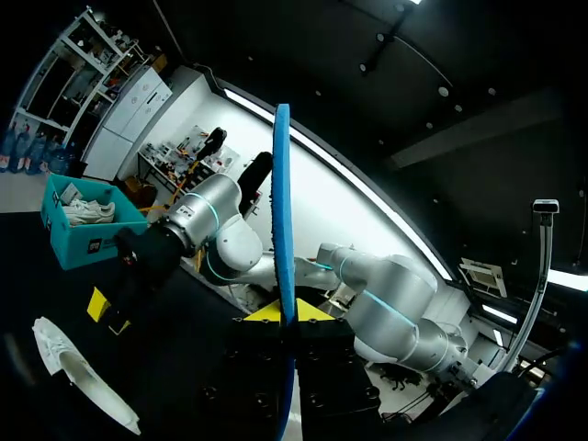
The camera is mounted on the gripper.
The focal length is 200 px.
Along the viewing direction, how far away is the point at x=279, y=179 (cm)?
Roughly 7.9 cm.

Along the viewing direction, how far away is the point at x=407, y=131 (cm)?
Roughly 215.9 cm.

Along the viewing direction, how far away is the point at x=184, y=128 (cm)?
Roughly 296.1 cm.

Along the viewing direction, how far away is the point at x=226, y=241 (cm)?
Roughly 36.0 cm.

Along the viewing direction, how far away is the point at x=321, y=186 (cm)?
Roughly 329.6 cm.

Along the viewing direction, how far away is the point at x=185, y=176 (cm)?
Roughly 252.7 cm.

